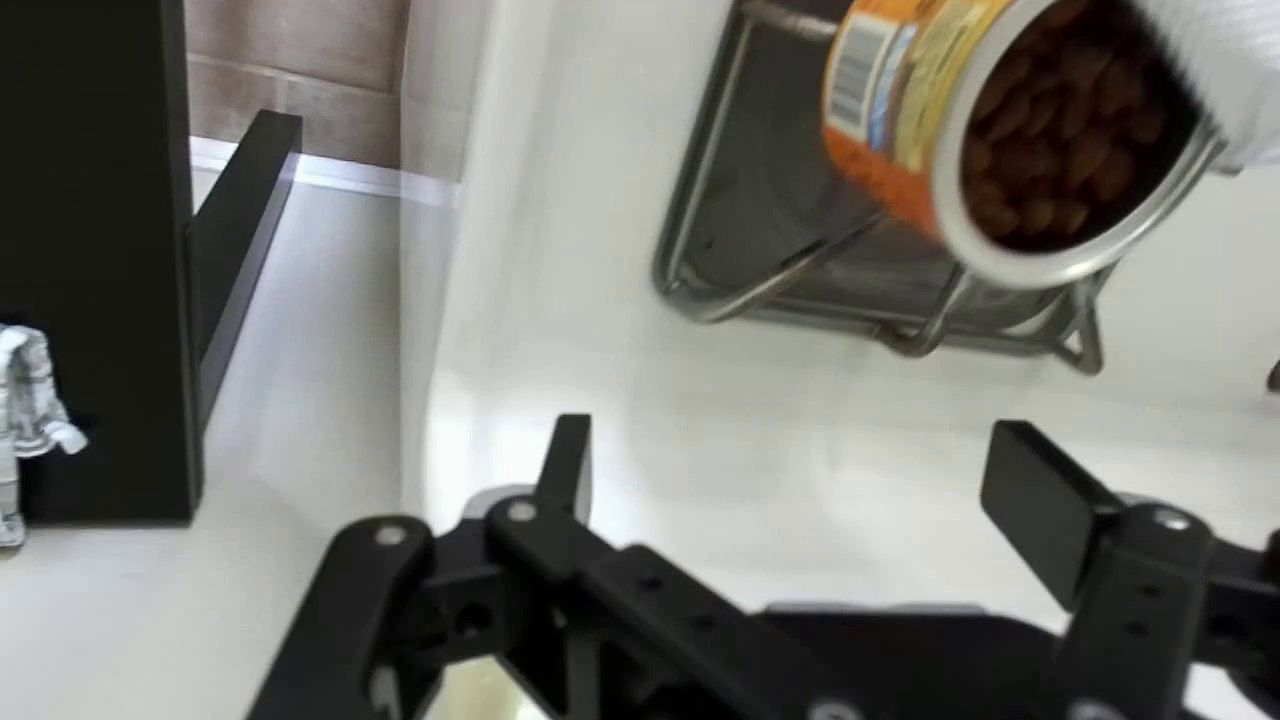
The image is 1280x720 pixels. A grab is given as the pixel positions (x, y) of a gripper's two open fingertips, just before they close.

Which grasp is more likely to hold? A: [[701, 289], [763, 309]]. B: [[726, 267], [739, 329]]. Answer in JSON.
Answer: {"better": "B", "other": "too_narrow"}

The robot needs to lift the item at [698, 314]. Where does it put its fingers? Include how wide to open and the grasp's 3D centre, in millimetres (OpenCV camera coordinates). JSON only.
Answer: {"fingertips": [[727, 267], [739, 328]], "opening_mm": 30, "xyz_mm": [35, -26, 291]}

